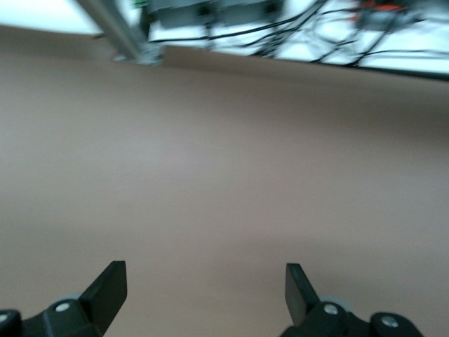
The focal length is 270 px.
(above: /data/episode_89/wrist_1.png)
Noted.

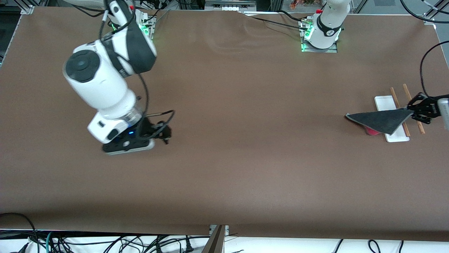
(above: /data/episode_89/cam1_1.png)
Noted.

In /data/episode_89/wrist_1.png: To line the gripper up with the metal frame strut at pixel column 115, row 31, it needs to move 15.6 cm left.
